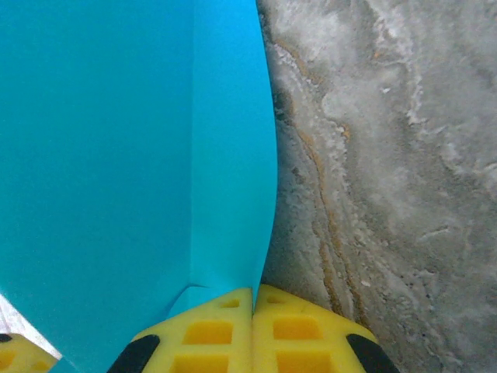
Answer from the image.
The teal paper located at (138, 137) sits on which side of the fingers, left or right?
Options: right | left
Answer:
left
Depth of the teal paper located at (138, 137) from the viewer?
Options: 0.081 m | 0.038 m
Answer:
0.081 m
